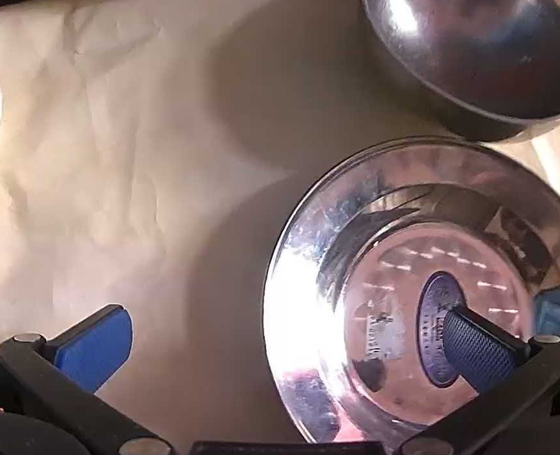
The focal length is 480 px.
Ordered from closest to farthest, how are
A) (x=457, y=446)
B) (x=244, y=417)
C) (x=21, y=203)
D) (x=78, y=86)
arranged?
(x=457, y=446) < (x=244, y=417) < (x=21, y=203) < (x=78, y=86)

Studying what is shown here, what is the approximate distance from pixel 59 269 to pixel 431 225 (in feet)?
0.533

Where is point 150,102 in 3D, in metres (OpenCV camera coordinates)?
(-0.064, -0.060, 0.224)

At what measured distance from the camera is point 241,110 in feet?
0.745

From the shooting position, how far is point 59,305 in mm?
184

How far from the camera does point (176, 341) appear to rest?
18.5 centimetres

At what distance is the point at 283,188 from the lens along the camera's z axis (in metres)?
0.214

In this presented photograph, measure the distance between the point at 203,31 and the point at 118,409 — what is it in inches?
7.49

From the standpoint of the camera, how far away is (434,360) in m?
0.191

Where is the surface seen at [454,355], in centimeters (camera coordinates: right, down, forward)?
(5.1, 3.8, 13.2)

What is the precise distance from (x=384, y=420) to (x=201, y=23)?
8.45 inches

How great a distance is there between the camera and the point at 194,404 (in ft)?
0.579

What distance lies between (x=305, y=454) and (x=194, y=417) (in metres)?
0.125

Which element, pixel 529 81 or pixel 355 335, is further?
pixel 529 81

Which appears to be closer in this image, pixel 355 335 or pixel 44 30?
pixel 355 335

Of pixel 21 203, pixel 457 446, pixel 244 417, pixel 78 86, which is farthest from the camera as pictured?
pixel 78 86

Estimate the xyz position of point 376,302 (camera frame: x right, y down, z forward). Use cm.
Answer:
(4.0, 3.2, 19.8)

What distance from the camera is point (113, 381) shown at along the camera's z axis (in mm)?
176

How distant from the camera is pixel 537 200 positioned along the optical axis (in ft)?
0.652

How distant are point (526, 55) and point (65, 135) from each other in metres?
0.239

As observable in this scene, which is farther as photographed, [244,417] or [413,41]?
[413,41]

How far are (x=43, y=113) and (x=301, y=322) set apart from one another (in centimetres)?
16.0

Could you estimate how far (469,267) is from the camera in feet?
0.673
